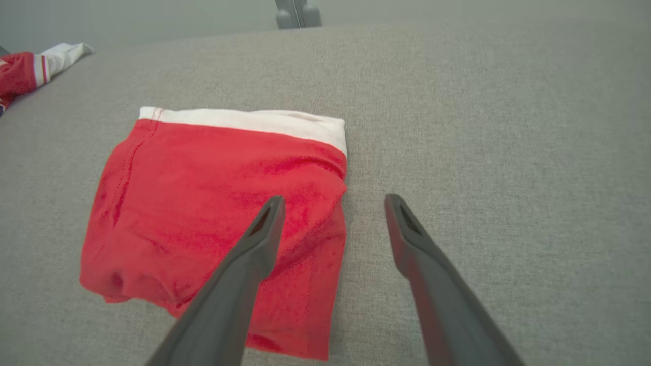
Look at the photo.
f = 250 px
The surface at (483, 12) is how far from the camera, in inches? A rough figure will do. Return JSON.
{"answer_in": 21}
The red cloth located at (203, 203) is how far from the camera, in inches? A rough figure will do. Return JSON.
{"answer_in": 6}
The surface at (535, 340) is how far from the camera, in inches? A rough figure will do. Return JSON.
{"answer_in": 6}
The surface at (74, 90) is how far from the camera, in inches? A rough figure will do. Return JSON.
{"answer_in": 13}
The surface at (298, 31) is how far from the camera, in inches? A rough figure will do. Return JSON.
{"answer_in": 13}
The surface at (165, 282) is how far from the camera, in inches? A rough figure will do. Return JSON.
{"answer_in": 5}
